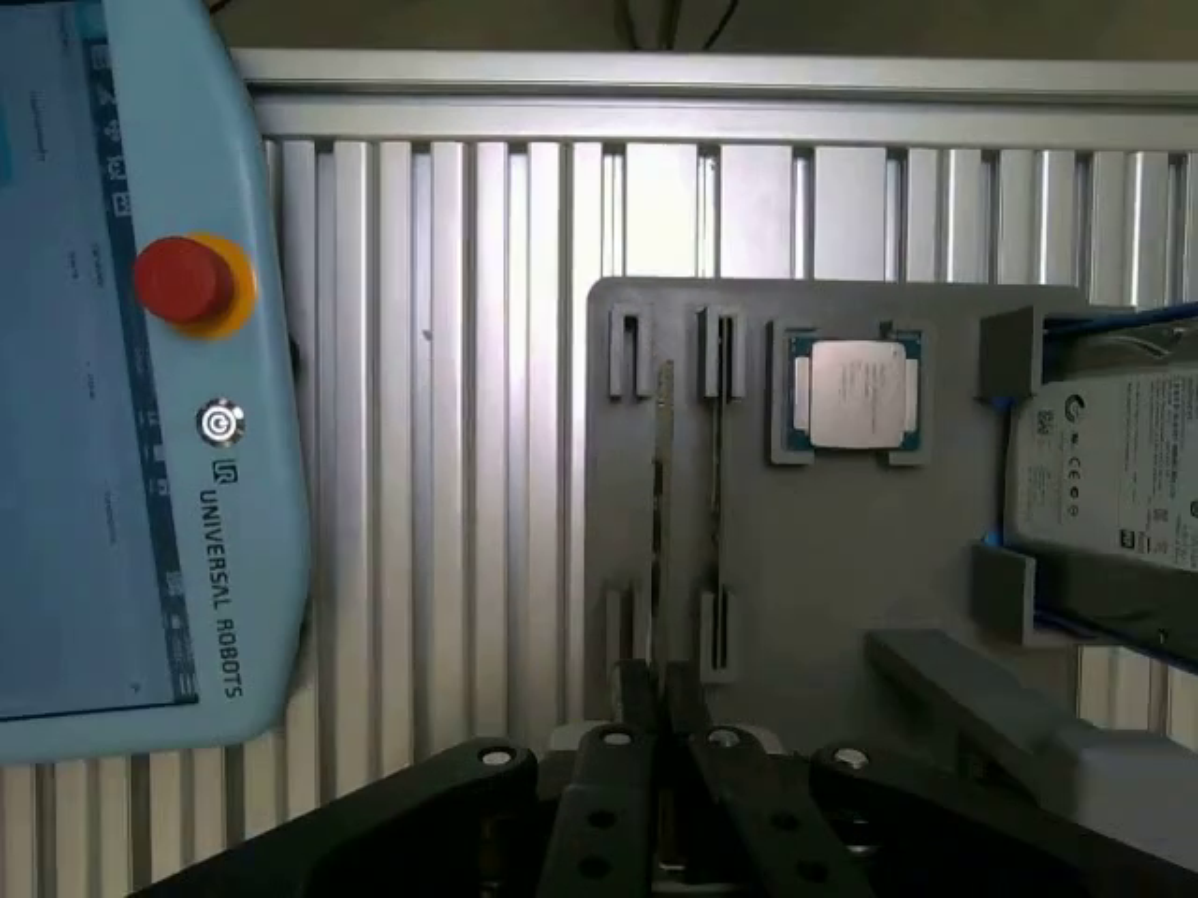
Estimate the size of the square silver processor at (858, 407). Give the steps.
Physical size ≈ 4.2 cm
Edges: (858, 341), (858, 448)
Size in pixels = 448 - 341 = 107 px
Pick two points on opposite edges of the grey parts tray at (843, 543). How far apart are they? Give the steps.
Physical size ≈ 17.1 cm
Edges: (587, 509), (999, 520)
Size in pixels = √((999 - 587)² + (520 - 509)²) = 412 px
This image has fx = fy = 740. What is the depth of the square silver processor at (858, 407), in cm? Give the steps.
Distance from the camera = focal length · physical size / size in pixels = 740 · 4.2 / 107 = 29.0 cm
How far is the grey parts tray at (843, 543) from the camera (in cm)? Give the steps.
Distance from the camera = focal length · physical size / size in pixels = 740 · 17.1 / 412 = 30.7 cm
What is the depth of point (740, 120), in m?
0.31
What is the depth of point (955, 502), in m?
0.30
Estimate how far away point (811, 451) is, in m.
0.29
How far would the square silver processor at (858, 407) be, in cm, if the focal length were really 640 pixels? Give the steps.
Distance from the camera = focal length · physical size / size in pixels = 640 · 4.2 / 107 = 25.1 cm
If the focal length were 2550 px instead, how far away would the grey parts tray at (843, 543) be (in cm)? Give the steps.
Distance from the camera = focal length · physical size / size in pixels = 2550 · 17.1 / 412 = 105.8 cm
